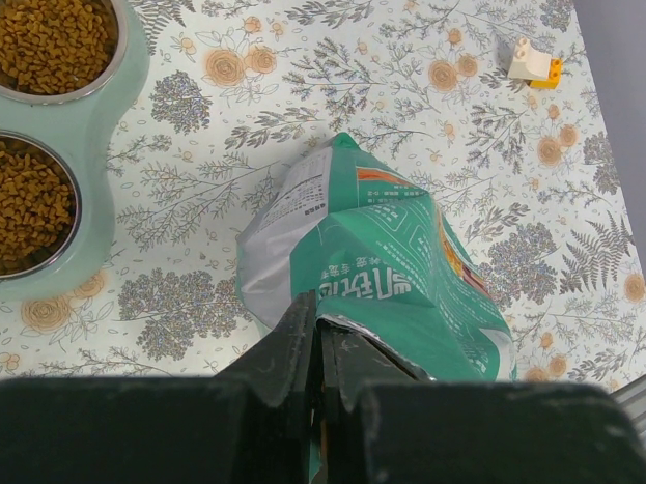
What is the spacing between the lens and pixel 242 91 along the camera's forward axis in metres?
0.47

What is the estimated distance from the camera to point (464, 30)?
55.9 centimetres

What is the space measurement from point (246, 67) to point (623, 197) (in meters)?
0.58

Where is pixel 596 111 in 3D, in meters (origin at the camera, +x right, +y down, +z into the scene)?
(0.387, -0.185, 0.624)

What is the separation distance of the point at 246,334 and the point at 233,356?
2.5 cm

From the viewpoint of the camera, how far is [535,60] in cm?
55.3

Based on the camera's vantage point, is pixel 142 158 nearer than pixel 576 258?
Yes

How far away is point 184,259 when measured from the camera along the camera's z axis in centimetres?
43.9

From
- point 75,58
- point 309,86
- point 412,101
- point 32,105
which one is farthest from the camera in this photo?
point 412,101

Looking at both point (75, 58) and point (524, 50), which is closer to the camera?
point (75, 58)

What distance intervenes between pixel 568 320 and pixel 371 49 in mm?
434

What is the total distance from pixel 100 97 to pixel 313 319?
34.6 centimetres

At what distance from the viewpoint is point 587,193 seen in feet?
2.01

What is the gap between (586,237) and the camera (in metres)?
0.61

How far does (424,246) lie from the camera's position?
0.22 meters

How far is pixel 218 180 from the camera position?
454 mm

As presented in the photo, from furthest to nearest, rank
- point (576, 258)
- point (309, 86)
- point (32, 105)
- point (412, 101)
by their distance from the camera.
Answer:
point (576, 258) → point (412, 101) → point (309, 86) → point (32, 105)

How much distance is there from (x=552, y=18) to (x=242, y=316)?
0.57m

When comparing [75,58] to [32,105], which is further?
[75,58]

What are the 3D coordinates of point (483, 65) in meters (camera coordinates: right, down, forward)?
(0.205, -0.224, 0.566)

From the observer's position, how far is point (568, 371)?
58.7 cm

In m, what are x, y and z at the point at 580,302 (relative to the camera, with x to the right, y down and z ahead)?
(0.348, 0.082, 0.598)

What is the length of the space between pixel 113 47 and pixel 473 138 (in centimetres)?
41.0
